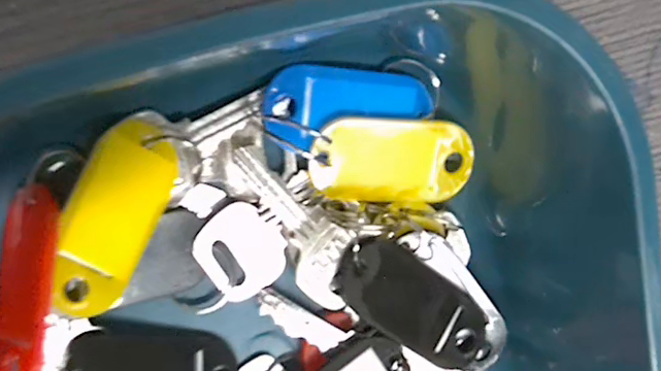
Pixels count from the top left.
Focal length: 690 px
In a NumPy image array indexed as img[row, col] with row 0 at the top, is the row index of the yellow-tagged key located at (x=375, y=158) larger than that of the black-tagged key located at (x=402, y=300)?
No.

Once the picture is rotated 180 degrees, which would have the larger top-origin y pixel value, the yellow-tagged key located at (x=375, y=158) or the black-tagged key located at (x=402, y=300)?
The yellow-tagged key.

